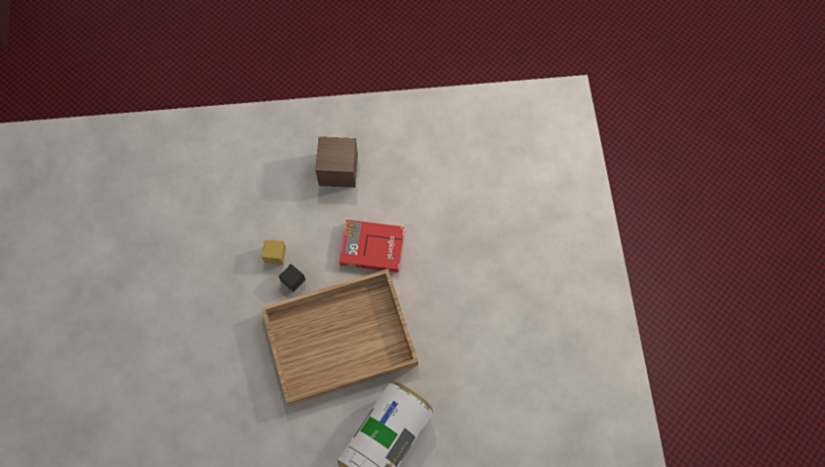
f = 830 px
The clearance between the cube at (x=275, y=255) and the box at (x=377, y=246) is 77 mm.
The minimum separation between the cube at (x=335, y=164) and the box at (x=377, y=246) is 54 mm.
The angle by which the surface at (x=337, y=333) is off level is 0 deg.
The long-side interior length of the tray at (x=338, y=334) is 166 mm.
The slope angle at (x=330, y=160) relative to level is 0 deg.
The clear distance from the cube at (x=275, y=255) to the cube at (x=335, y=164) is 102 mm.
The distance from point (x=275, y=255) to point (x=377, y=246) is 138 mm.
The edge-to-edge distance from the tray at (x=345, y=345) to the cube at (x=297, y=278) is 14 mm.
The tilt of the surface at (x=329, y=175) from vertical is 1 deg.
